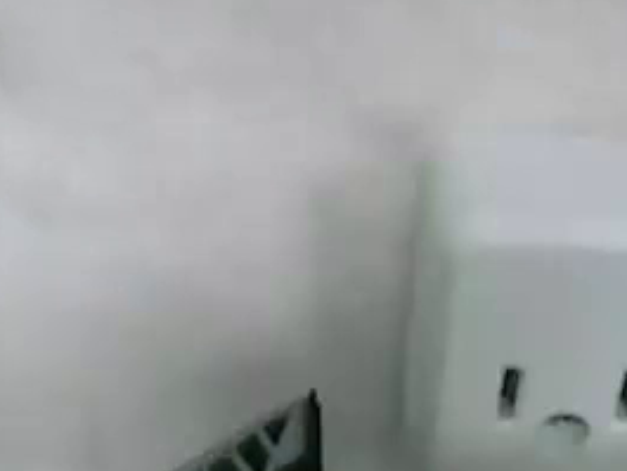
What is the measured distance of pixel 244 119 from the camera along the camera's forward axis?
113 mm

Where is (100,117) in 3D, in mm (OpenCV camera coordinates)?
(-22, -12, 113)

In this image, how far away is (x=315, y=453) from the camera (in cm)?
11.9

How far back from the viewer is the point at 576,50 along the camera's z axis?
109 millimetres

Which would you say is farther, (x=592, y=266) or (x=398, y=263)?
(x=398, y=263)

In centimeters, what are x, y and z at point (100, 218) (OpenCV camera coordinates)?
(-2.3, -0.2, 11.9)

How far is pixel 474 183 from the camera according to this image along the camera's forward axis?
0.11 meters

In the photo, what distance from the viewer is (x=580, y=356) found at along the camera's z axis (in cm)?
10.6

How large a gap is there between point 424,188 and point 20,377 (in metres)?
0.05

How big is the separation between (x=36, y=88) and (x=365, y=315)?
44 millimetres

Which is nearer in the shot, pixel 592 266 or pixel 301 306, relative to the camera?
pixel 592 266

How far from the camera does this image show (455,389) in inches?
4.34

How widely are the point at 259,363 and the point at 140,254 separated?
1.9 cm

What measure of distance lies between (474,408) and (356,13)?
0.04 meters

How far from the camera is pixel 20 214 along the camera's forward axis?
0.390 ft

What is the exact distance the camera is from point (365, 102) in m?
0.11

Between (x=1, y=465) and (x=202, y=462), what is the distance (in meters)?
0.04

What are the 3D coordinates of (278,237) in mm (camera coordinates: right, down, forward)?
(-4, 0, 119)

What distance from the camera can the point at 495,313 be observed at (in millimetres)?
104

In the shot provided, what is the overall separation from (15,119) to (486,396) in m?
0.06
